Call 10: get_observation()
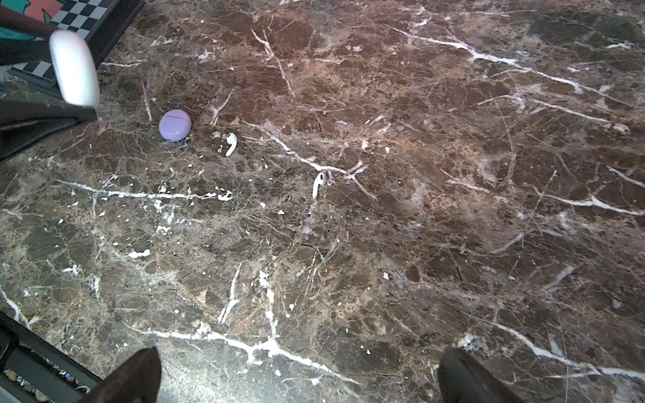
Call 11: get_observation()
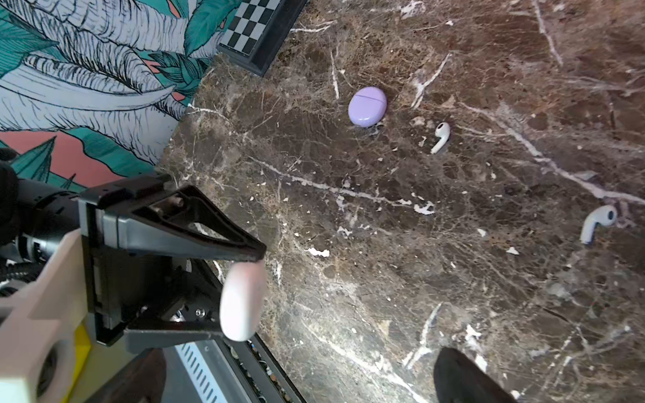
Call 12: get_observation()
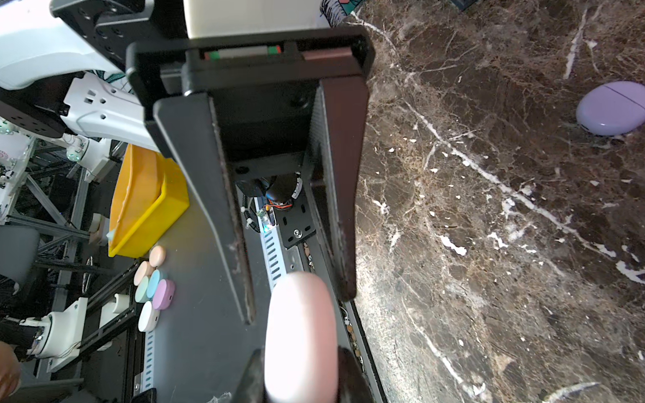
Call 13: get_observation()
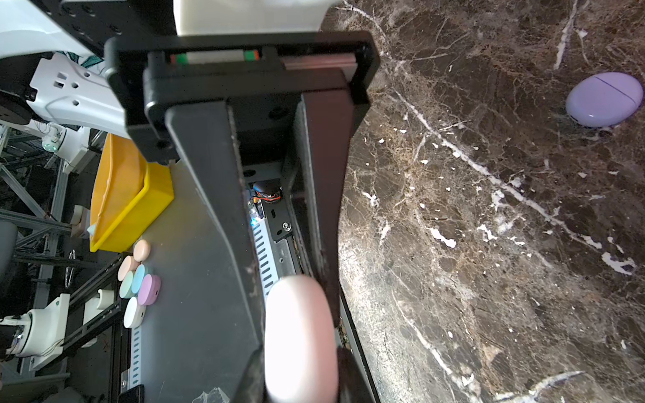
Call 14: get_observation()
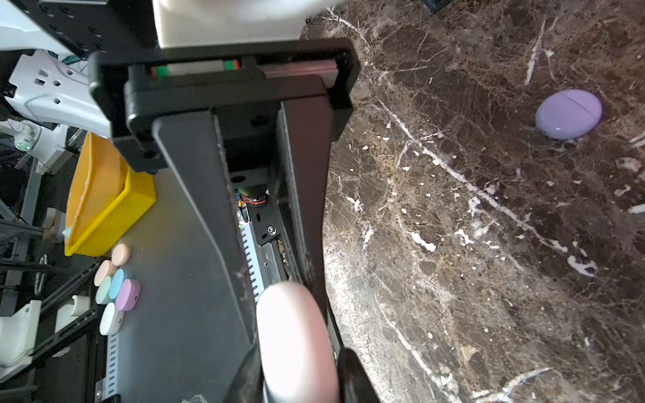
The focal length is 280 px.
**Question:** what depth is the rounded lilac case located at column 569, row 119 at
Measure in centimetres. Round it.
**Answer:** Around 31 cm.

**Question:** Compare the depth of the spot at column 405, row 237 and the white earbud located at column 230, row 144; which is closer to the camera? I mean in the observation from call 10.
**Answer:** The spot at column 405, row 237.

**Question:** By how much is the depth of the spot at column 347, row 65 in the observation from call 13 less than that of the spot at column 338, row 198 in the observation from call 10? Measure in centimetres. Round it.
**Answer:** 25 cm.

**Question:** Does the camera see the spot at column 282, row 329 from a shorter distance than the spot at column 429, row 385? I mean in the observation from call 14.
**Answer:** Yes.

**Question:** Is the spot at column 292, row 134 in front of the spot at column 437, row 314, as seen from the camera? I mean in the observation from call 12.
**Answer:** Yes.

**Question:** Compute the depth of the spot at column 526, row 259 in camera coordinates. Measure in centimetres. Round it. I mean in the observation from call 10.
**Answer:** Around 33 cm.

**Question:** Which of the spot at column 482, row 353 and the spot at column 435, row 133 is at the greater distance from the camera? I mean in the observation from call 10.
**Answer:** The spot at column 435, row 133.

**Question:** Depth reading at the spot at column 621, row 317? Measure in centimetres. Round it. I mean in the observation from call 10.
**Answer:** Around 31 cm.

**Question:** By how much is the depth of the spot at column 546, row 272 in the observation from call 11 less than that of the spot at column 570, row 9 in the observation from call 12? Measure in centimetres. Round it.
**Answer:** 10 cm.

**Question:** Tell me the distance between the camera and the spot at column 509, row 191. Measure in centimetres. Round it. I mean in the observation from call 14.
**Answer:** Around 33 cm.

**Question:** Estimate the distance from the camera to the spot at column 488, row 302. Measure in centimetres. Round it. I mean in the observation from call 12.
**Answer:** Around 31 cm.

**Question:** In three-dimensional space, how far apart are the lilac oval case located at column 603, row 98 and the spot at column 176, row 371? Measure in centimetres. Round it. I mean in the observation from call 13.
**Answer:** Around 67 cm.

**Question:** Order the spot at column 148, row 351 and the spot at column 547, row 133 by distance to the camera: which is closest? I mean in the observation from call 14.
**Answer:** The spot at column 547, row 133.

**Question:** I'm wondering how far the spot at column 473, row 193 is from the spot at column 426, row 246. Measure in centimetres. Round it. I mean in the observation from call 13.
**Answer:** Around 8 cm.

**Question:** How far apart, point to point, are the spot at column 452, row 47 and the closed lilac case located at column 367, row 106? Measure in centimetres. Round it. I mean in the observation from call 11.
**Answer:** Around 12 cm.

